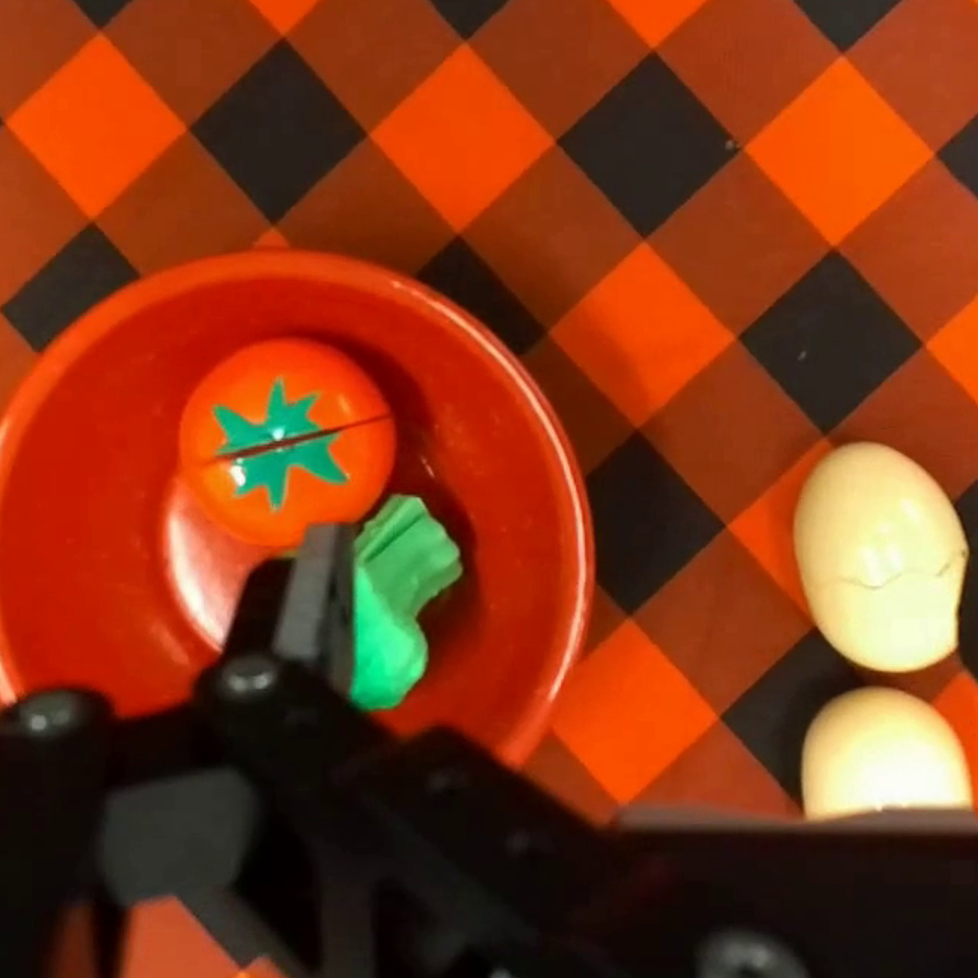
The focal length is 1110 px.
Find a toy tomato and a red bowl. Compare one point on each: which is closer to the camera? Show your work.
Toy tomato: pixel (284, 416), depth ≈ 29.2 cm
Red bowl: pixel (111, 575), depth ≈ 32.4 cm
Comparison: 29.2 < 32.4
Closer to the camera: toy tomato
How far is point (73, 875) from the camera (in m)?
0.09
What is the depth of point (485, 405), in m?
0.30
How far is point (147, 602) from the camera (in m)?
0.33
